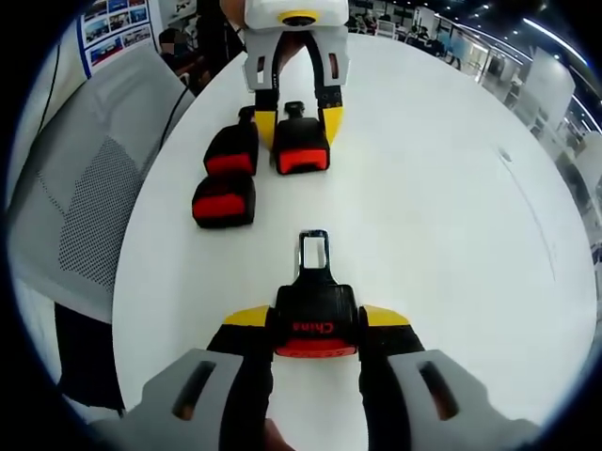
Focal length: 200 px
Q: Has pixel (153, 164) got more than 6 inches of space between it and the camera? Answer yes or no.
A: yes
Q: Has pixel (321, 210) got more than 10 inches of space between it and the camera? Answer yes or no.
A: no
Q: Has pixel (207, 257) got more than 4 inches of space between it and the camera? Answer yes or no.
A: yes
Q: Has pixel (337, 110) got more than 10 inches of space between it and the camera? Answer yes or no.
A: no
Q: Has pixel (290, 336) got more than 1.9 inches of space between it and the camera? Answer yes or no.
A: yes
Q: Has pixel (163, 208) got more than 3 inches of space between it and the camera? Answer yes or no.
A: yes
